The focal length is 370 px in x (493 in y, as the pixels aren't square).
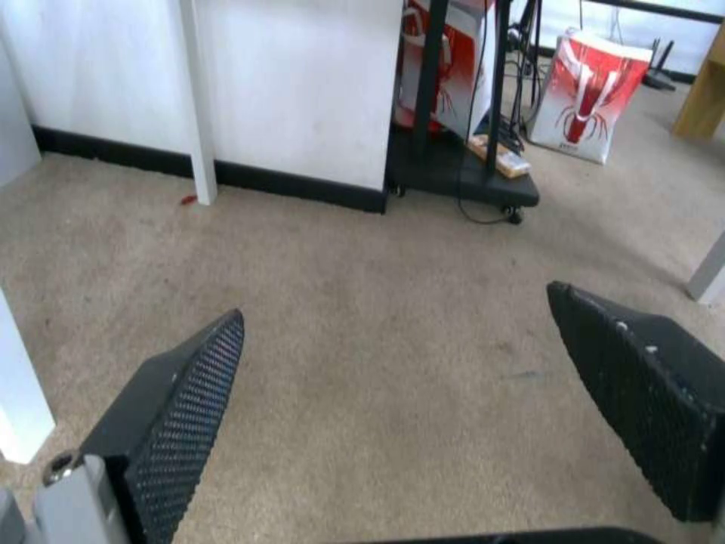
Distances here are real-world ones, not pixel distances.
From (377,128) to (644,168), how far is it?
4.092ft

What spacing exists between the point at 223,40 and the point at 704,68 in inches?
83.80

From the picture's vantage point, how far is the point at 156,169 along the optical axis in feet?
3.117

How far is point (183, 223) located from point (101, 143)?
0.332m

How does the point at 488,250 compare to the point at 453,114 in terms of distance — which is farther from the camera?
the point at 453,114

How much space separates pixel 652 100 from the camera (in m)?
2.223

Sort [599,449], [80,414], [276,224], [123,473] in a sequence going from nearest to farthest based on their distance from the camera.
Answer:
[123,473] < [80,414] < [599,449] < [276,224]

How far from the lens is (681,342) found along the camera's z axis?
0.257 feet

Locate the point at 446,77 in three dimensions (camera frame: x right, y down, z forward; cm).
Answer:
(22.6, -42.5, 100.2)

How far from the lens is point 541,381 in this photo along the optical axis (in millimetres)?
662

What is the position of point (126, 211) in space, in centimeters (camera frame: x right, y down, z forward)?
(-55.1, -12.3, 83.1)

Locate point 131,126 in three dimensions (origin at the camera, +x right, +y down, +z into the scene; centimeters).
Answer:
(-59.4, -29.8, 91.0)

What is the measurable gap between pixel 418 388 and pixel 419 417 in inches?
1.73

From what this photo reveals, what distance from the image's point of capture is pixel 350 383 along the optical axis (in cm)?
60.4

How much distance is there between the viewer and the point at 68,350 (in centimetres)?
57.8

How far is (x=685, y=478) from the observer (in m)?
0.070

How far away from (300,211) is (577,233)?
777 mm

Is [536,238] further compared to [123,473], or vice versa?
[536,238]

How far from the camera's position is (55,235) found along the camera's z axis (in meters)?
0.753

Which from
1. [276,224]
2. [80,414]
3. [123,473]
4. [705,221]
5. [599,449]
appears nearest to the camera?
[123,473]

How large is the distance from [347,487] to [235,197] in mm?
645

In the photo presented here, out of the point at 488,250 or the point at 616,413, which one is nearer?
the point at 616,413

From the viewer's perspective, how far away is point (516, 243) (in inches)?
37.59
